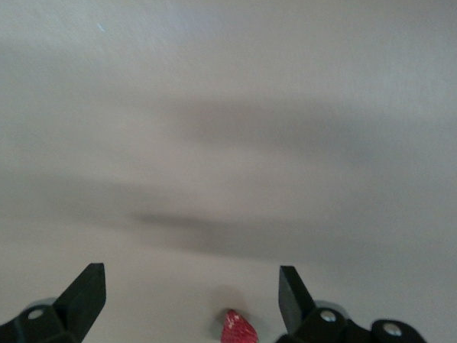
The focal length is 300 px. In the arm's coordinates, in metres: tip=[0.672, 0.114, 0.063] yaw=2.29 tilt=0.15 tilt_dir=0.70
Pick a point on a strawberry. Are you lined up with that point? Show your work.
Strawberry: pixel (238, 333)
Where the gripper would land: (199, 217)
Offset right in the image ≈ 0.030 m
Offset up in the image ≈ -0.099 m
Image right, in the arm's axes = (cos(yaw), sin(yaw)) = (cos(2.29), sin(2.29)) = (-0.659, 0.752)
Image up, in the arm's axes = (-sin(yaw), cos(yaw)) = (-0.752, -0.659)
Move = offset right · image right + offset up · image up = 0.030 · (-0.659, 0.752) + (-0.099) · (-0.752, -0.659) = (0.055, 0.088) m
Goal = tip + move = (0.672, 0.114) + (0.055, 0.088) = (0.727, 0.202) m
Distance to move = √(0.055² + 0.088²) = 0.104 m
Lined up (within 0.02 m)? 0.104 ≥ 0.02, so no
